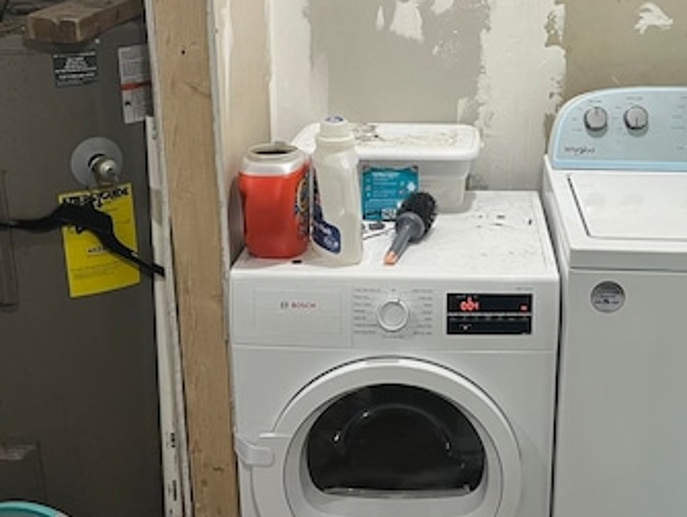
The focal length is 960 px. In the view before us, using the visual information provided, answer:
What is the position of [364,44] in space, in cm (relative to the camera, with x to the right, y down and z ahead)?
(5, -48, 214)

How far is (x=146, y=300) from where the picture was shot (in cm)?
186

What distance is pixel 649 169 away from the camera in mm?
1976

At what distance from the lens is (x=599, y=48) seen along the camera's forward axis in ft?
6.80

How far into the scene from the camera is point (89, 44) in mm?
1657

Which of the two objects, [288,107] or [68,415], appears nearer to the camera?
[68,415]

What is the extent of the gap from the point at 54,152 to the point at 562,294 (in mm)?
903

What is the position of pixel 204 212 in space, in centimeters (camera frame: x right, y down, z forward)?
(-24, -8, 171)

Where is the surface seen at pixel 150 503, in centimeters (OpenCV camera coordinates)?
(-38, 49, 199)

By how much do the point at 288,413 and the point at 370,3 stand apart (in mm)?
935

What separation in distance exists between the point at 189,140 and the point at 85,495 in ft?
2.42

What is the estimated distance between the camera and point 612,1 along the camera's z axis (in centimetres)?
204

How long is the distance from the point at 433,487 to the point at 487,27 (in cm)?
99

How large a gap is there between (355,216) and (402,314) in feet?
0.65

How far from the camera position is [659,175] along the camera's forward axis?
1948mm

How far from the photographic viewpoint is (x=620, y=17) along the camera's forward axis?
2045 millimetres

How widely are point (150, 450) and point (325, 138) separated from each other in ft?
2.39

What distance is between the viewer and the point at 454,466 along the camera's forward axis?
1.89 m

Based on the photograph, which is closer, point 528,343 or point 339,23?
point 528,343

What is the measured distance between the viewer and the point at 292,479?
1.80 m

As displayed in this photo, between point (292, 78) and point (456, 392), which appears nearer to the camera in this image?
point (456, 392)
